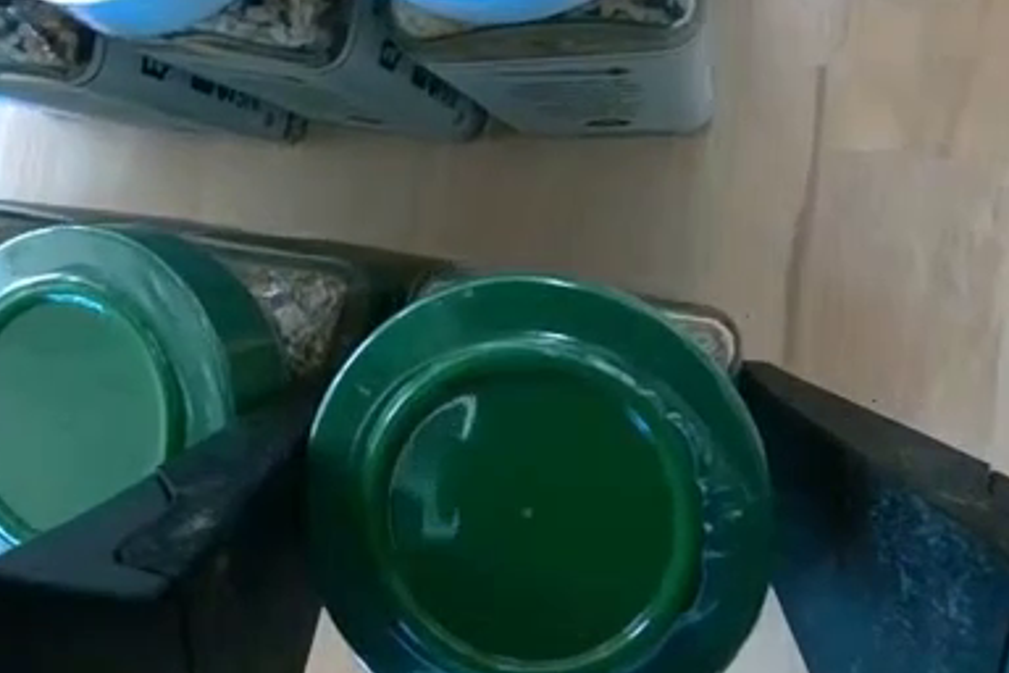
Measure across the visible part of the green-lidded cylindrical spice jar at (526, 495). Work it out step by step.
Real span ≈ 4.3 cm
Edges: (308, 495), (773, 495)
Span in the image = 773 - 308 = 465 px
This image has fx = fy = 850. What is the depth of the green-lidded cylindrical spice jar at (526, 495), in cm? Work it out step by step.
Distance from the camera = focal length × real span / span in the image = 850 × 4.3 / 465 = 7.9 cm
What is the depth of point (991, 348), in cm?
20.0
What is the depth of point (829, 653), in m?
0.082
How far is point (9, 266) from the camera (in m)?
0.096
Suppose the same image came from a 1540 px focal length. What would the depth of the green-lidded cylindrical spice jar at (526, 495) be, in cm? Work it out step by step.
Distance from the camera = focal length × real span / span in the image = 1540 × 4.3 / 465 = 14.2 cm
